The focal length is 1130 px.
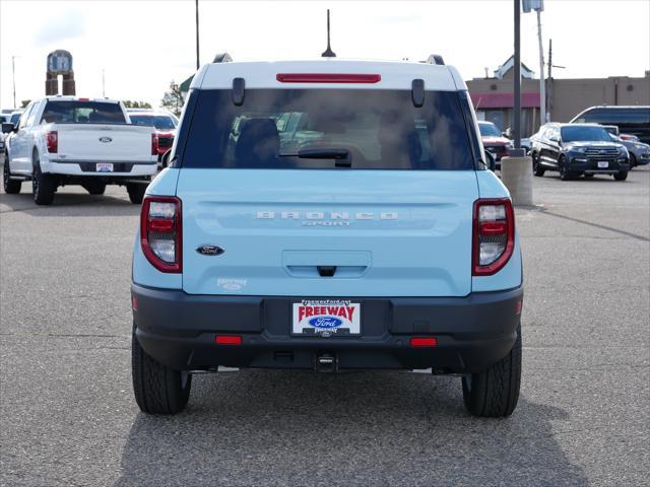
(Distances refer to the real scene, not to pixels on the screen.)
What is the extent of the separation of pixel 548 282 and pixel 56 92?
61.2 m

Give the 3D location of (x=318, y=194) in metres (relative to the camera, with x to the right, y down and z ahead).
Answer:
(-0.03, -0.23, 5.26)

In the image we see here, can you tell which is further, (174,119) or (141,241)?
(174,119)

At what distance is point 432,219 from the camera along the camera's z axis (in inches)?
208

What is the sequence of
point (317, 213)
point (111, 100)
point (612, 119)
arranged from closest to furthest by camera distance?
point (317, 213), point (111, 100), point (612, 119)

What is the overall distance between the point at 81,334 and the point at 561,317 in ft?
12.8

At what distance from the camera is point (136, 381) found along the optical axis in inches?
232

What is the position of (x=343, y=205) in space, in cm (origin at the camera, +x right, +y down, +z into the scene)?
(9, -18, 527)

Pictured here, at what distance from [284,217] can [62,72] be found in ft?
217

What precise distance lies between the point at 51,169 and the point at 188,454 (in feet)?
51.7

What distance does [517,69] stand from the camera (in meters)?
22.3

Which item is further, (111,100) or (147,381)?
(111,100)

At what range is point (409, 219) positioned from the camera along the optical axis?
527cm

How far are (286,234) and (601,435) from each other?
1932 mm

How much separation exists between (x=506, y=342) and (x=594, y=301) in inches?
198

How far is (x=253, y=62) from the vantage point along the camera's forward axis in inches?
221

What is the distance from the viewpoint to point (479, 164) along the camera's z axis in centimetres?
546

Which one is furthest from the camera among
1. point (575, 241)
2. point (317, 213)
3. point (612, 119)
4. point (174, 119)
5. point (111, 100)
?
point (612, 119)

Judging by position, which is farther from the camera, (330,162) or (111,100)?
(111,100)

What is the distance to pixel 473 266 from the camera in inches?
210

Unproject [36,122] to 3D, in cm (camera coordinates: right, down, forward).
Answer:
(-552, -232, 2164)

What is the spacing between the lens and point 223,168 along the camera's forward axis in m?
5.39

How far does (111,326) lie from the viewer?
8828 mm
